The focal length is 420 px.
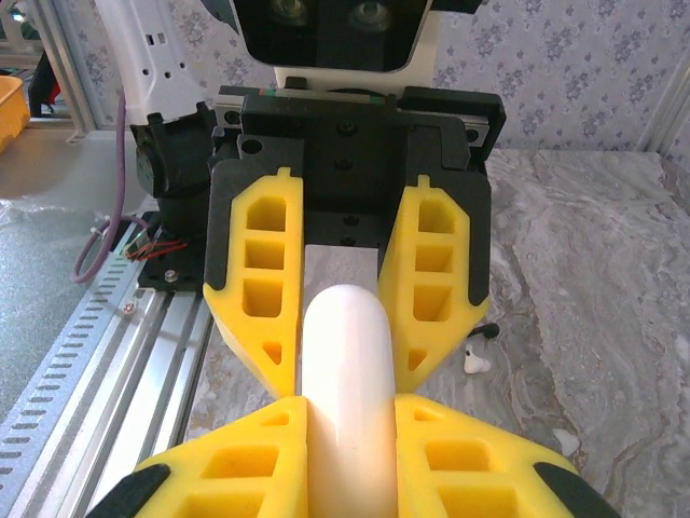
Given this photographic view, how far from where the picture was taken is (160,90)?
1.251 feet

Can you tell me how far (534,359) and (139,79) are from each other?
1.426 feet

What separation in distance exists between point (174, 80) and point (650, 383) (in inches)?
19.96

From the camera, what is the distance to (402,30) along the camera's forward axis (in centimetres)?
10.0

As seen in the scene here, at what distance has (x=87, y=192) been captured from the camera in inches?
22.47

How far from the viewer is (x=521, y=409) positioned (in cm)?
34.0

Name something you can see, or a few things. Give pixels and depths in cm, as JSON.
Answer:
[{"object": "tiny black stick", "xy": [487, 329], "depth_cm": 39.4}, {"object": "tiny white plastic earbud", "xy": [473, 362], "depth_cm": 35.9}]

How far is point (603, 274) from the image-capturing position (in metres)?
0.477

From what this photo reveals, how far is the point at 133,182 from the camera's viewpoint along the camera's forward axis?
602mm

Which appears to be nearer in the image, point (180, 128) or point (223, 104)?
point (223, 104)

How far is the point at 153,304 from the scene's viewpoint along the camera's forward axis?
415 millimetres

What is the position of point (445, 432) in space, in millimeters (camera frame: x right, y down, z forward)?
(17, 30, 73)

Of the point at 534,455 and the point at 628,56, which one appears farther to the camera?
the point at 628,56

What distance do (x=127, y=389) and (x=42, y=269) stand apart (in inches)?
8.16

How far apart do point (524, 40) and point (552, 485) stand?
0.761 metres

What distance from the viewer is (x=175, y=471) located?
0.063 m

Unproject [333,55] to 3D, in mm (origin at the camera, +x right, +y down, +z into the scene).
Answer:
(-4, -53, 110)

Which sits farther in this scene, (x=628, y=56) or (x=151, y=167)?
(x=628, y=56)
